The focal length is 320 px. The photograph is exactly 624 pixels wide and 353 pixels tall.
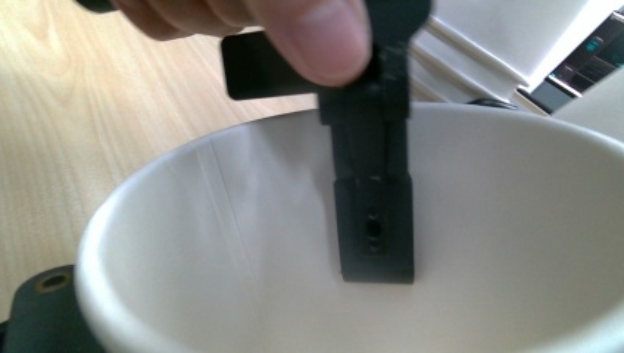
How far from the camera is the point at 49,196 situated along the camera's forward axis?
14.5 cm

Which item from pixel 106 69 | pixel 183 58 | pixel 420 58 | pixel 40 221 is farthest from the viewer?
pixel 183 58

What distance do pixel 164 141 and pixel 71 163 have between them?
5.7 cm

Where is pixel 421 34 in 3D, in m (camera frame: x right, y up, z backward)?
(0.060, 0.077, -0.172)

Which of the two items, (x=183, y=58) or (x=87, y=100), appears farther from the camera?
(x=183, y=58)

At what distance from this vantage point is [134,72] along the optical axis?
0.818 ft

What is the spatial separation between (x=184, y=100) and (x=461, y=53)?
0.202m

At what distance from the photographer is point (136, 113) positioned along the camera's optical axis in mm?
217

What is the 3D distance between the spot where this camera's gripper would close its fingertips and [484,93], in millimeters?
106

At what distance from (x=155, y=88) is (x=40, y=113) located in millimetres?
84

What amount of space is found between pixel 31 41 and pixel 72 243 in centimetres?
17.0

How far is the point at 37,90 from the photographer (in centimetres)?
18.9

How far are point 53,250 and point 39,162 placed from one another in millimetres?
53

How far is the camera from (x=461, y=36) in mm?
158

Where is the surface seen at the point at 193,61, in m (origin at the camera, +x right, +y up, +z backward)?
(-0.115, 0.114, -0.312)

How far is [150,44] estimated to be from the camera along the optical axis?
0.292 m

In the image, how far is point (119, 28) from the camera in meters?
0.285

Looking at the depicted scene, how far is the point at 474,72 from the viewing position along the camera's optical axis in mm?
160

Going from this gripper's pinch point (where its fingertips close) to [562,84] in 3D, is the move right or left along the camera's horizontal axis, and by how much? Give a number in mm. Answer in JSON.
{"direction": "right", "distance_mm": 1198}

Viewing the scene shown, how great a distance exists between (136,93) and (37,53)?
62 millimetres

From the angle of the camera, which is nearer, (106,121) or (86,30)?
(106,121)

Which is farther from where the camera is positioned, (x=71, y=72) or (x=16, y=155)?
(x=71, y=72)

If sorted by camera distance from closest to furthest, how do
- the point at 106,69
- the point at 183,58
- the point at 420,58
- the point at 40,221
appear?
the point at 40,221 → the point at 420,58 → the point at 106,69 → the point at 183,58

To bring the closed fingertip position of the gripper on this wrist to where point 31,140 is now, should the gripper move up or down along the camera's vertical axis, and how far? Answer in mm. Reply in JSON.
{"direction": "up", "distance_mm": 27}

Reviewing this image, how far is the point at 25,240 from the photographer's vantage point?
128 millimetres

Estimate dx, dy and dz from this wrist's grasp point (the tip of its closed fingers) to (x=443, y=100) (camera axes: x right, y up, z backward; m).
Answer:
(0.060, 0.048, -0.053)

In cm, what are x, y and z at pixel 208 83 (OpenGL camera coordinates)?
(-9.5, 8.7, -29.5)
